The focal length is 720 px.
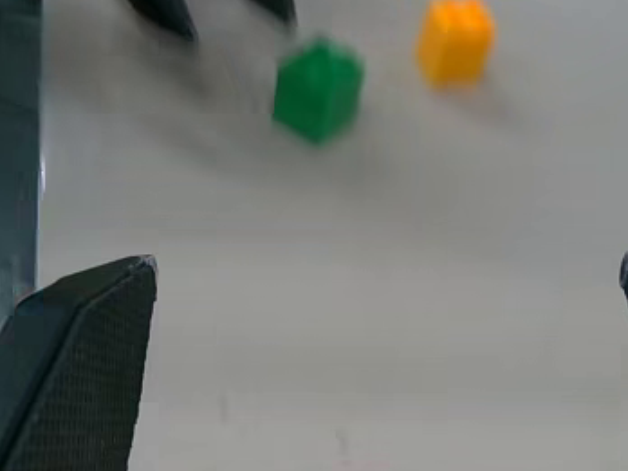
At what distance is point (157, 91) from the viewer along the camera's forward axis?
347mm

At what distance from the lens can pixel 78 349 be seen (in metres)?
0.07

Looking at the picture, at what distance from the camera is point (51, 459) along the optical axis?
6.6cm

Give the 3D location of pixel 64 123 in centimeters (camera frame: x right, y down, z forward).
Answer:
(-11.4, -5.1, 32.6)

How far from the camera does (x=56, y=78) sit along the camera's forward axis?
1.127 ft

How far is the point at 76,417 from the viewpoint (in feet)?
0.23

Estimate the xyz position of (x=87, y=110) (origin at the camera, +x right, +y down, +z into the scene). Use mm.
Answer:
(-105, -58, 332)

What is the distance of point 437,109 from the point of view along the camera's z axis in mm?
373

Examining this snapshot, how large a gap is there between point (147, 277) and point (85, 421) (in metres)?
0.03

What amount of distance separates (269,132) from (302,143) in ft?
0.05

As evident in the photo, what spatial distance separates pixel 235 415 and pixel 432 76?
0.735ft

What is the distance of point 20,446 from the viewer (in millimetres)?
60

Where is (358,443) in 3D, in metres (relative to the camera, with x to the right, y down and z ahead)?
(0.015, 0.070, 0.244)

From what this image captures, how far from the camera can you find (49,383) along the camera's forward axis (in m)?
0.07

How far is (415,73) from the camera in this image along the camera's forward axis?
1.280ft

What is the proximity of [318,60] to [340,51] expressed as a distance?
0.01m
